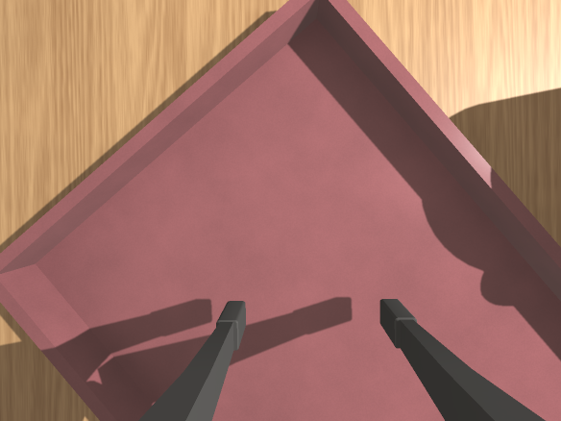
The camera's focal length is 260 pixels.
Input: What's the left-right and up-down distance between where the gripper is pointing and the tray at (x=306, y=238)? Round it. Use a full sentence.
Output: Depth aside, aligning with the tray at (x=306, y=238) needs a move of 0cm to the left and 3cm up.
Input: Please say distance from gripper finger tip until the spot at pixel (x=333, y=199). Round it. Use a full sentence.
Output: Right now, the spot at pixel (x=333, y=199) is 6cm from the gripper tips.
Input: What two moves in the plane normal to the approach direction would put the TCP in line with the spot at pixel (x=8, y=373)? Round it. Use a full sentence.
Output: Pointing the fingers straight at the spot at pixel (x=8, y=373) calls for a shift of 18cm to the left and 5cm down.
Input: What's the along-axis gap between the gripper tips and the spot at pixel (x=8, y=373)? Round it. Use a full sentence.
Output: The along-axis distance from the fingertips to the spot at pixel (x=8, y=373) works out to 2cm.
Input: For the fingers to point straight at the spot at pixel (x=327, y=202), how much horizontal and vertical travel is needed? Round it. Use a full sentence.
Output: Before approaching the spot at pixel (x=327, y=202), the arm must first move 1cm to the right and 5cm up.
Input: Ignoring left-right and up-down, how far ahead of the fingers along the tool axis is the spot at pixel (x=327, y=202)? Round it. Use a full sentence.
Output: Measured along the approach axis, the fingertips are short of the spot at pixel (x=327, y=202) by 2cm.
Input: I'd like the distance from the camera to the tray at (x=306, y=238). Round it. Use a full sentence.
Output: By my estimate, the tray at (x=306, y=238) is 15cm from the camera.
